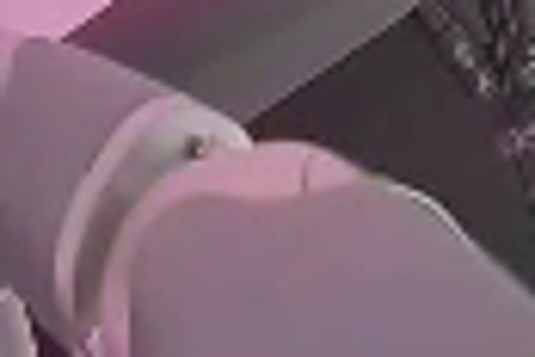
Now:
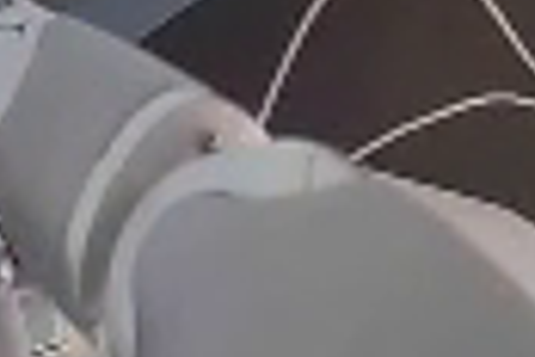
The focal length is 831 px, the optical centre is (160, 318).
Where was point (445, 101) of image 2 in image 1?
hidden
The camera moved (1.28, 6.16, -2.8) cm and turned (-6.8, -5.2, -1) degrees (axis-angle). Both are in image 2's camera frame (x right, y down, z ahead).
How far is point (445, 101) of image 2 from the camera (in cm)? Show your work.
Match in image 1: hidden, so can't triangulate
Depth by eye ~ 70.9 cm
